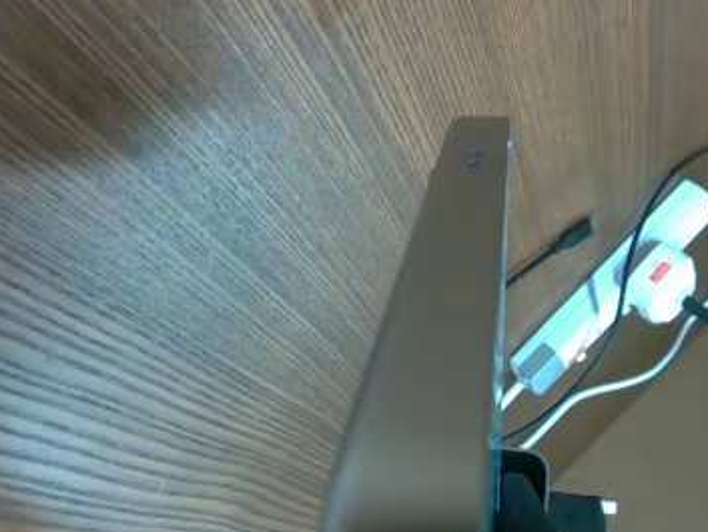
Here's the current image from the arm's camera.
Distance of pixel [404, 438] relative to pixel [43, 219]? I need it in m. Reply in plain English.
The Euclidean distance from pixel [43, 219] to pixel [404, 438] measures 0.175 m.

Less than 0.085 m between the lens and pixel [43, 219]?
No

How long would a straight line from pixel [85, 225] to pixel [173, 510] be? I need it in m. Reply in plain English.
Taking depth into account, pixel [85, 225] and pixel [173, 510] are 0.184 m apart.

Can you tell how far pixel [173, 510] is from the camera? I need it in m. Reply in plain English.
By my estimate, pixel [173, 510] is 0.341 m from the camera.

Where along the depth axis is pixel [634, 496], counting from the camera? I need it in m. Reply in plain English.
From where the picture was taken, pixel [634, 496] is about 0.760 m away.

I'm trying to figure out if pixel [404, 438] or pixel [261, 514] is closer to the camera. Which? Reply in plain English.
In the depth comparison of pixel [404, 438] and pixel [261, 514], the closer one is pixel [404, 438].

